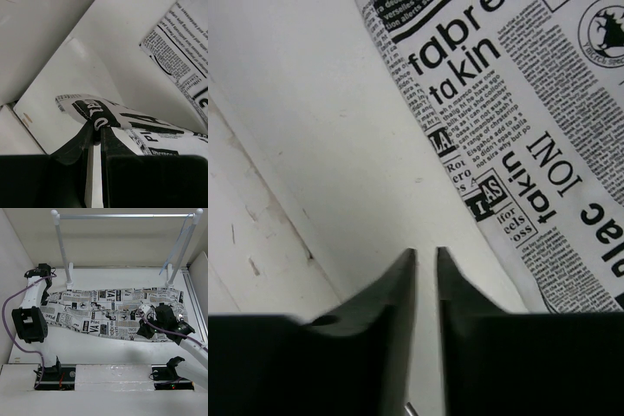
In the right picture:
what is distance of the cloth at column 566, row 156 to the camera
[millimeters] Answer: Estimated at 232 millimeters.
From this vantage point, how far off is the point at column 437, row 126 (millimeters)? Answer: About 262 millimeters.
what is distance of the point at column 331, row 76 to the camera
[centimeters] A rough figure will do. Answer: The camera is 29 centimeters from the point at column 331, row 76.
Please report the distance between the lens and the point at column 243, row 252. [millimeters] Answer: It's roughly 323 millimeters from the lens.
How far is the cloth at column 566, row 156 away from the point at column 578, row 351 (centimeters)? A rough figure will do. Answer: Around 23 centimeters.
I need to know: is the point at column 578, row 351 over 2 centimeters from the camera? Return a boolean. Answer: True
